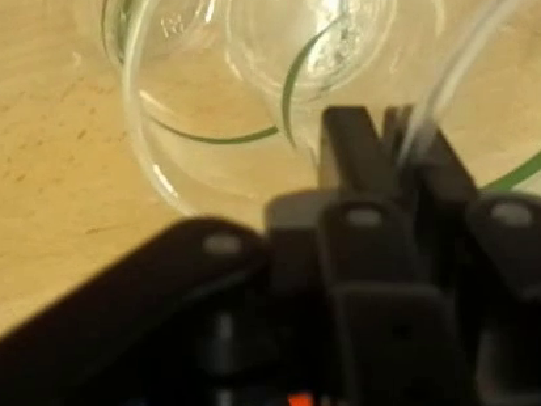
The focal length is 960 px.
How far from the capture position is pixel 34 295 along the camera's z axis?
14.95 inches

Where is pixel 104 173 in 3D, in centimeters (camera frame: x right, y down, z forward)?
(-6.4, -1.1, 36.7)

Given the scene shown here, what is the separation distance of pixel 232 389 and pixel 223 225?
2.1 cm

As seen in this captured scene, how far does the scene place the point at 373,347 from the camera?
95mm

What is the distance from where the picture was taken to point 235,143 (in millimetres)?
378

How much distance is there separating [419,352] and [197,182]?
29.0cm

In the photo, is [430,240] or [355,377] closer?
[355,377]

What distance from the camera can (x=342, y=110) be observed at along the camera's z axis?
0.544ft

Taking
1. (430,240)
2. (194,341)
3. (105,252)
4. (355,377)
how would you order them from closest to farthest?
(355,377) → (194,341) → (430,240) → (105,252)

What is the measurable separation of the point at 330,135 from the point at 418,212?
2.2 centimetres

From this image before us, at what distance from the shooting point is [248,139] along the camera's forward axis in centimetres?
37.9

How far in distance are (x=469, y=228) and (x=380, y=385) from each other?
0.144ft

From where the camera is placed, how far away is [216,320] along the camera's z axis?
0.114 metres

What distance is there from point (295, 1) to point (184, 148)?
71 millimetres

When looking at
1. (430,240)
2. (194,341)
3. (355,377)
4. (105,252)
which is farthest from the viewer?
(105,252)

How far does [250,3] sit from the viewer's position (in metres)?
0.356

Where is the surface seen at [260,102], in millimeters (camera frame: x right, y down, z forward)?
(-4, -39, 374)

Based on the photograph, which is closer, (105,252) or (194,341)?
(194,341)

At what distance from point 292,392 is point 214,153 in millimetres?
253

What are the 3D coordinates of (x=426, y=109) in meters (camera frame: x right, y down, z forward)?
(0.025, -0.015, 0.158)

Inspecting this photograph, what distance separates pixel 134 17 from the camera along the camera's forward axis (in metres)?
0.337

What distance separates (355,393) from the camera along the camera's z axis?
0.088 meters
